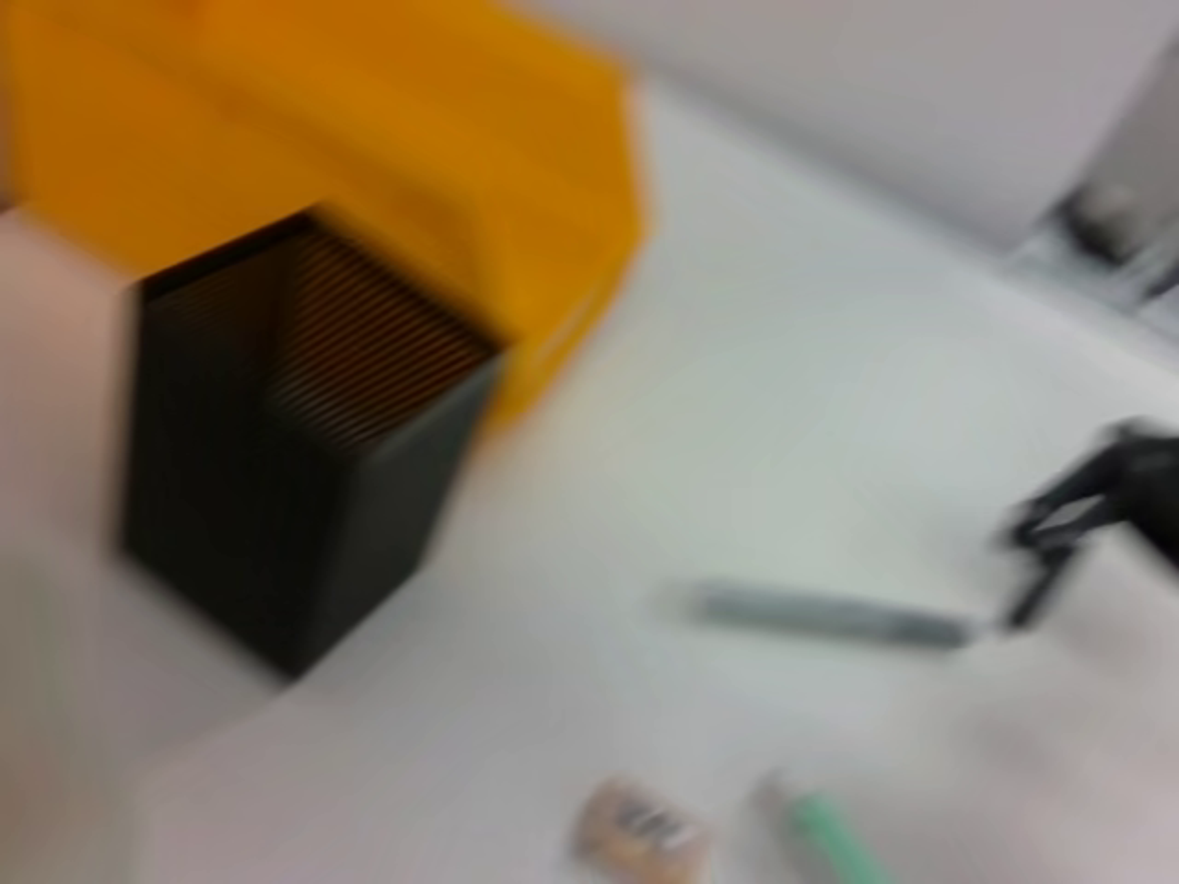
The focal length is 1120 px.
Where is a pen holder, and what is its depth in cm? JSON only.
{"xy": [297, 442], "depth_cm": 26.9}
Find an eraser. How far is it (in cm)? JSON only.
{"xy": [642, 831], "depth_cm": 33.0}
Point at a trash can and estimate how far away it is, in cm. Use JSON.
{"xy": [304, 479], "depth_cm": 27.5}
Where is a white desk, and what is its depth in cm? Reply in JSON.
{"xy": [774, 422], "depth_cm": 51.7}
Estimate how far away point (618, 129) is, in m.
0.452
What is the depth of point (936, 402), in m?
0.577
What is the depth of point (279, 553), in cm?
29.7
